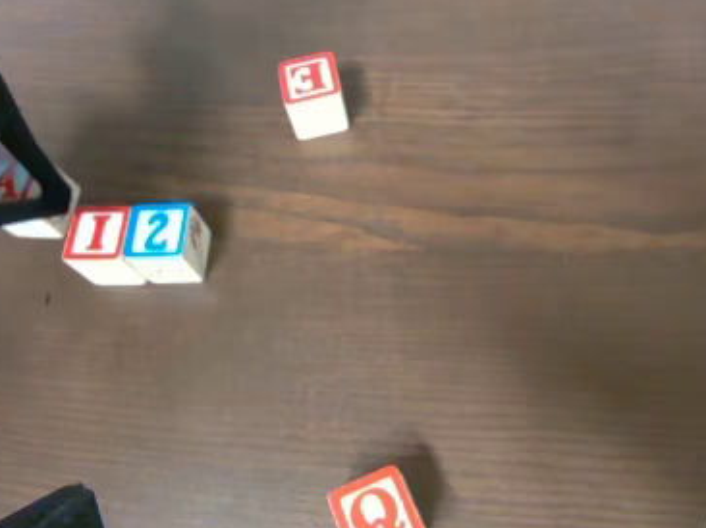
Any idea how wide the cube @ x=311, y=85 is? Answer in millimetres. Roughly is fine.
30 mm

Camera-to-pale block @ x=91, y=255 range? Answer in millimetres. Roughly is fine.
297 mm

